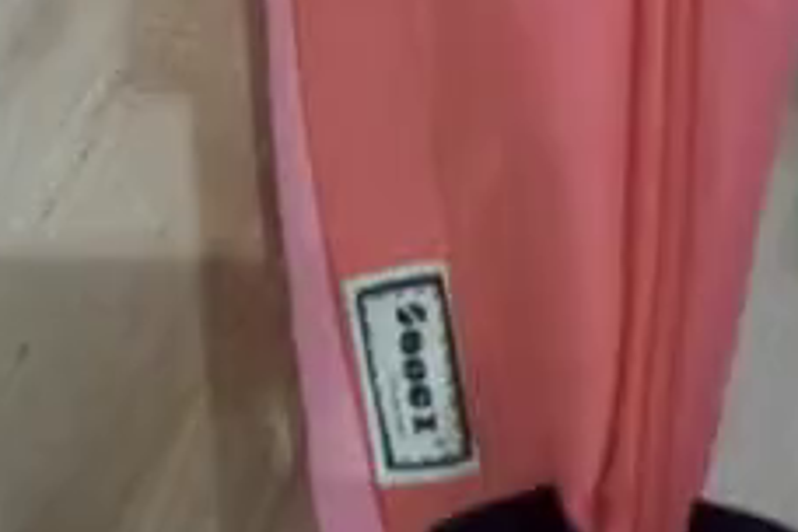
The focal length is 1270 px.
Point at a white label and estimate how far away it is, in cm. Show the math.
Location: (411, 372)
Edges: (394, 272), (427, 479)
Size in pixels = sqrt((427 - 394)**2 + (479 - 272)**2) = 210 px
True size ~ 3.6 cm
Distance = focal length * true size / size in pixels = 1270 * 3.6 / 210 = 21.8 cm
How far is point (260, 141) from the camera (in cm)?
25.1
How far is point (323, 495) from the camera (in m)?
0.24
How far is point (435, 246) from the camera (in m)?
0.21
